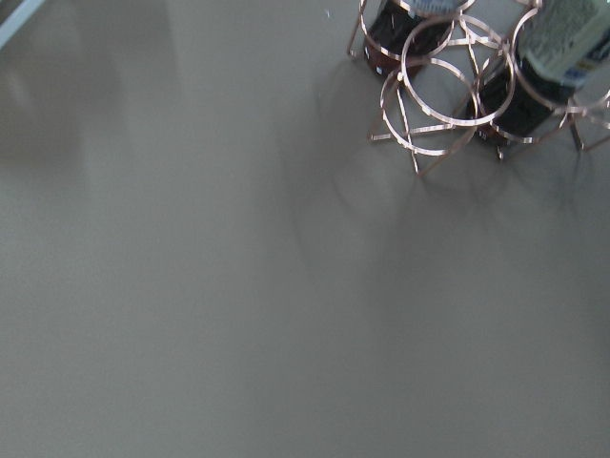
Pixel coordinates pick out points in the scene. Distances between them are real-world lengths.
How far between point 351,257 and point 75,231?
0.804ft

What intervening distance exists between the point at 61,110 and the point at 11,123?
4.4 centimetres

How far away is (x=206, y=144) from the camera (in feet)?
1.365

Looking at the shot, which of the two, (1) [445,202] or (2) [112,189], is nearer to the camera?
(2) [112,189]

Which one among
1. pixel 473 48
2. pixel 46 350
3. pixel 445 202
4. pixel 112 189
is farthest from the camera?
pixel 473 48

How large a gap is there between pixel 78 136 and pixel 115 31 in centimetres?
11.2

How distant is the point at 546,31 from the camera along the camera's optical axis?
318 millimetres

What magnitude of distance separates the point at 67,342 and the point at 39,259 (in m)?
0.075

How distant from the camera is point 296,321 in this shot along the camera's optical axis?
0.392 metres

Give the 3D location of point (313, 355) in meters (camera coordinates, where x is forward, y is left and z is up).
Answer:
(0.387, -0.007, -0.108)

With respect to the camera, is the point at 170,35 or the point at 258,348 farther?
the point at 170,35

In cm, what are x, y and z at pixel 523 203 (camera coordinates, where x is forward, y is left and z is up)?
(43.8, -21.6, 2.8)

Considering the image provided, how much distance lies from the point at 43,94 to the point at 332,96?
27.1 centimetres

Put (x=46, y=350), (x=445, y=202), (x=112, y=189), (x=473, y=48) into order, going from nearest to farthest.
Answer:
(x=46, y=350)
(x=112, y=189)
(x=445, y=202)
(x=473, y=48)

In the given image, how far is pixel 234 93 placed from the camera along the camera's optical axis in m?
0.429

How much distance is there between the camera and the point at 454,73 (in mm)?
461

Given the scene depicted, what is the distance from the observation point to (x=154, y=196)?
0.401 m

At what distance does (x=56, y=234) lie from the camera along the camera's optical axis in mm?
386

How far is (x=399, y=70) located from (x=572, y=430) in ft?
1.211

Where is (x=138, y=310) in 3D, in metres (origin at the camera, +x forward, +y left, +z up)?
(0.380, 0.143, -0.068)

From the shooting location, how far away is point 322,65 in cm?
44.5

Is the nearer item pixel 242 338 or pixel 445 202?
pixel 242 338

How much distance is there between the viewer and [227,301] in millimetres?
389
